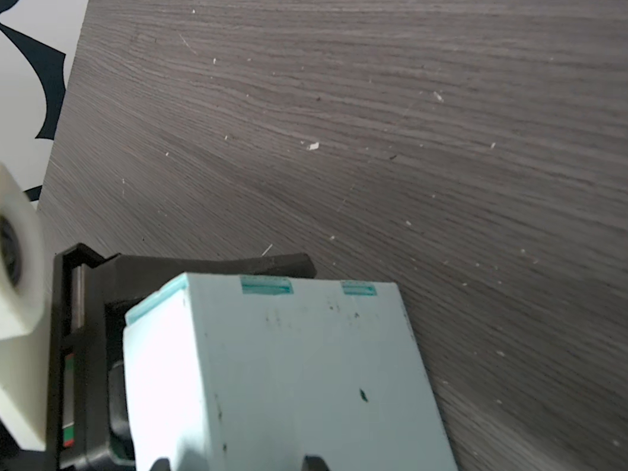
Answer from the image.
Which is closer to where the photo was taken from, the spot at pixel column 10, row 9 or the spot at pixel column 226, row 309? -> The spot at pixel column 226, row 309.
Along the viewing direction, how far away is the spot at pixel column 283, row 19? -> 9.3 inches.
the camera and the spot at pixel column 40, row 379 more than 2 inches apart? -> Yes.
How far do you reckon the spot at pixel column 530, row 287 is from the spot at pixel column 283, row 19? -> 7.3 inches.
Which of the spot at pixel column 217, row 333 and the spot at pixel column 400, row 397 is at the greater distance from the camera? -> The spot at pixel column 400, row 397.
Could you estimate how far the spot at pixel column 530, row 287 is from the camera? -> 5.9 inches.
